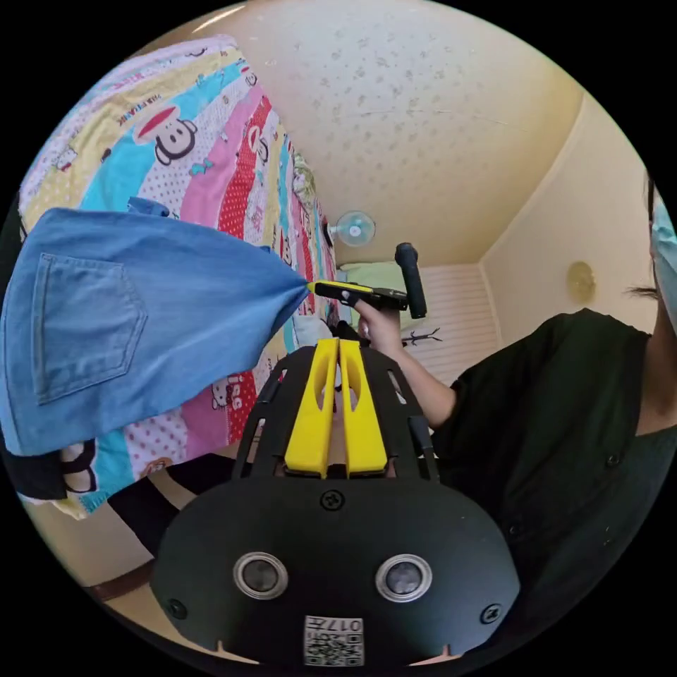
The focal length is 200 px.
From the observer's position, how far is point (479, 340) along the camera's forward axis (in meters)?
2.64

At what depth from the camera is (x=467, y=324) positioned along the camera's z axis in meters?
2.69

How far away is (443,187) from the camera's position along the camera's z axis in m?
1.39

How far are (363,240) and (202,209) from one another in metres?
1.60

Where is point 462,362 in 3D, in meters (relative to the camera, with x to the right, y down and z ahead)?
(1.804, 0.258, 2.663)

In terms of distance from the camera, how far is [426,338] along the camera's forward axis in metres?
2.78

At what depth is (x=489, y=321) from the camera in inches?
103.11

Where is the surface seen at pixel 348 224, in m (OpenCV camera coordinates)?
(0.053, -1.095, 1.603)

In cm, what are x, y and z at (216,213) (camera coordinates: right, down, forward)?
(-32.1, -33.4, 37.2)

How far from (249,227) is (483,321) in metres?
3.27

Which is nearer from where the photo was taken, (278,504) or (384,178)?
(278,504)

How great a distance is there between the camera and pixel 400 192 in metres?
1.48

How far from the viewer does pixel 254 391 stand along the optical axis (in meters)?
0.46

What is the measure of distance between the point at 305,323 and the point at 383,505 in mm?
806

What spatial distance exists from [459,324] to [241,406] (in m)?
3.09

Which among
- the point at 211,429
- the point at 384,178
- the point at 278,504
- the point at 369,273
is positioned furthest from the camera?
the point at 369,273

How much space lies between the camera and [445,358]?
271.7 centimetres

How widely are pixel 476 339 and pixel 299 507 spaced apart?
332.2 cm

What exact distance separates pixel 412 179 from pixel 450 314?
201.4 centimetres

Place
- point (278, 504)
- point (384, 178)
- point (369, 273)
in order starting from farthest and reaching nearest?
point (369, 273)
point (384, 178)
point (278, 504)

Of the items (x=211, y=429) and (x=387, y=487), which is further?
(x=211, y=429)

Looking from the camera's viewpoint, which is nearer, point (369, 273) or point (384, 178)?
point (384, 178)

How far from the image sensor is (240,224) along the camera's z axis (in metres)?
0.47
